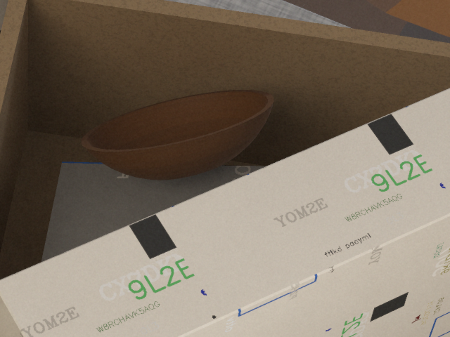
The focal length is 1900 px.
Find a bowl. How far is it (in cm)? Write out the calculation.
Position in the image: (178, 128)
Endpoints: (97, 158), (268, 116)
Size in pixels = √((268 − 97)² + (158 − 116)²) = 176 px
Real size ≈ 8.4 cm
Distance = focal length × real size ÷ size in pixels = 1900 × 8.4 ÷ 176 = 90.7 cm
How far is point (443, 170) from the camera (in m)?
0.79
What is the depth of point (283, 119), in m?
1.00
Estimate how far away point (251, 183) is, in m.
0.78
